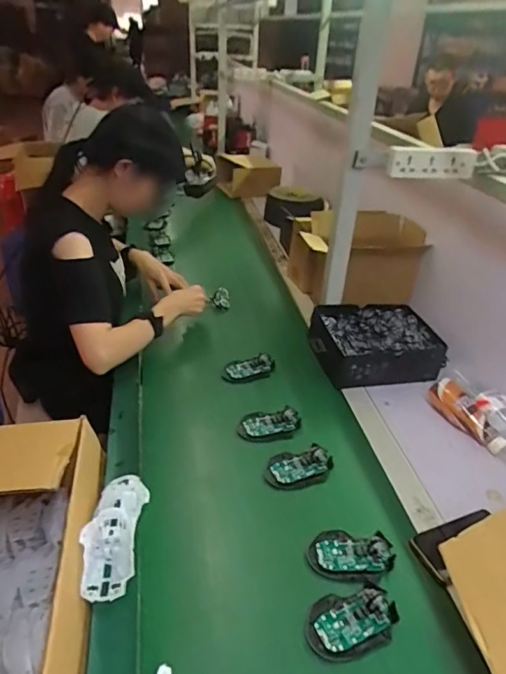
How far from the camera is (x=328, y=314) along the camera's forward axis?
106.8 cm

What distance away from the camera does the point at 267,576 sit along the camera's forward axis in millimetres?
673

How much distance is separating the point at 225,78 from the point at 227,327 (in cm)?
158.1

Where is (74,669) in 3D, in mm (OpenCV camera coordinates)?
(-194, 363, 533)

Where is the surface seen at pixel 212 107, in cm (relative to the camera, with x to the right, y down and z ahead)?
(-20.4, -115.4, 245.9)

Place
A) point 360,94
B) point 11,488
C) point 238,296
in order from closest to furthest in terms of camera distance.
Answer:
point 11,488, point 360,94, point 238,296

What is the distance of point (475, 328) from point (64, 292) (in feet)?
3.159

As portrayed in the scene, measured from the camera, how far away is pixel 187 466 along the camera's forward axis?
789 millimetres

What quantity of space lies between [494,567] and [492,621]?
0.054 metres

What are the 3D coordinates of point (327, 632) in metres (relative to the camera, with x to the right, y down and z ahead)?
(0.088, 0.348, 0.576)

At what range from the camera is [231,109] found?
263.5 centimetres

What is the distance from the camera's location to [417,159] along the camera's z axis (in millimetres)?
902

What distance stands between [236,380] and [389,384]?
1.006 feet

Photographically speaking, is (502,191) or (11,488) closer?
(11,488)

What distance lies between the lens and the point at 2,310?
1.185m

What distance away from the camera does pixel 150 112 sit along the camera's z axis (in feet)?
2.992

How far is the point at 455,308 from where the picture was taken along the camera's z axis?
1.145 m

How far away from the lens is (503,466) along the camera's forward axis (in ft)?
2.726

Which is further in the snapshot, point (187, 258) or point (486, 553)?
point (187, 258)

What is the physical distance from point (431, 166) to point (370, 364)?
38.9cm

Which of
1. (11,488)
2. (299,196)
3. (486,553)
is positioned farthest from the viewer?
(299,196)

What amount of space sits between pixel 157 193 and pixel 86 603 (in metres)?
0.829
